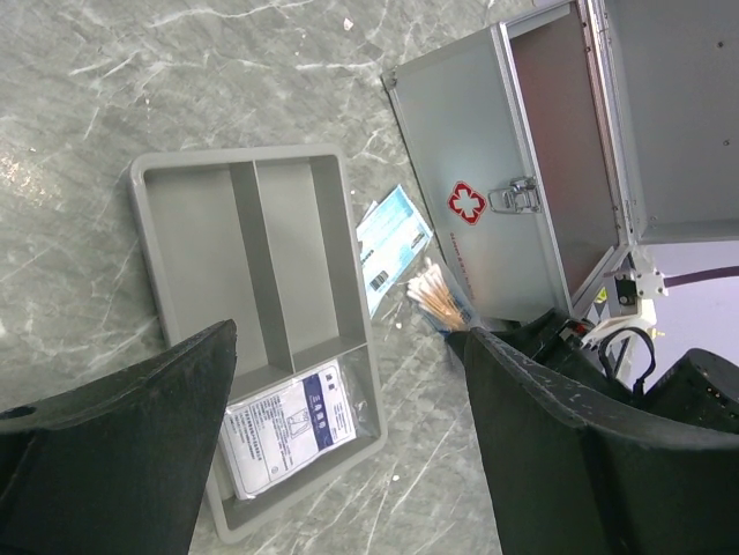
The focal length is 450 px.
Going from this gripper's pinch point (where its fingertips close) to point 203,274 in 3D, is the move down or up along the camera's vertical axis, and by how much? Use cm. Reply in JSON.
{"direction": "up", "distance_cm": 2.1}

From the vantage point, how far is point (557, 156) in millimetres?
479

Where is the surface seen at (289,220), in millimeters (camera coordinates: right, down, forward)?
(-58, -44, 334)

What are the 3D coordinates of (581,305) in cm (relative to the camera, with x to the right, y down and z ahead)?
(19.4, 2.3, 40.9)

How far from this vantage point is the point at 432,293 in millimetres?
440

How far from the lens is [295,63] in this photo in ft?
1.093

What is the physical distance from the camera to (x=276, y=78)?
323 mm

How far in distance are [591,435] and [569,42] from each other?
455mm

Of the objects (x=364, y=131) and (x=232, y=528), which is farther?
(x=364, y=131)

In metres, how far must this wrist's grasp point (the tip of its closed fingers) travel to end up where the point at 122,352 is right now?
0.180

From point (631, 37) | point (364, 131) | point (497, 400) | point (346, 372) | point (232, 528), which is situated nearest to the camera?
point (497, 400)

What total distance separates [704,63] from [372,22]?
29.8 cm

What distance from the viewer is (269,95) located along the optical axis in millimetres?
320

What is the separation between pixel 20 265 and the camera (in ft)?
0.753

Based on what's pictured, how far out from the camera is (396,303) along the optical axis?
1.357 ft

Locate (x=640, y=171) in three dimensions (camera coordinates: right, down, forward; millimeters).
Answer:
(293, -117, 482)

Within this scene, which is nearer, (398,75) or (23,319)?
(23,319)

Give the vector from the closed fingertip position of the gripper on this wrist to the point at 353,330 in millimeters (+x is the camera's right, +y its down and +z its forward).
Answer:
(-5, 21, 202)

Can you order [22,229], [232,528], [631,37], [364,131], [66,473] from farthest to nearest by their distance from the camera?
[631,37] → [364,131] → [232,528] → [22,229] → [66,473]

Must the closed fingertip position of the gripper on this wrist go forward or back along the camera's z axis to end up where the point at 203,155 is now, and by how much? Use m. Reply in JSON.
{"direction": "forward", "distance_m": 0.106}

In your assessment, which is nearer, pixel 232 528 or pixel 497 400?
pixel 497 400

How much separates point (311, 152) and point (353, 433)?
0.209 m

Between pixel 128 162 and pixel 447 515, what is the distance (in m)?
0.441

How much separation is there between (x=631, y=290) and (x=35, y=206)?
16.27 inches

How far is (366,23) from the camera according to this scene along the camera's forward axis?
1.236 ft

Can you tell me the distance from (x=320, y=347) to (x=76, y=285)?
0.554ft

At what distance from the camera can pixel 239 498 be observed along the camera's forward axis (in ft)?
0.969
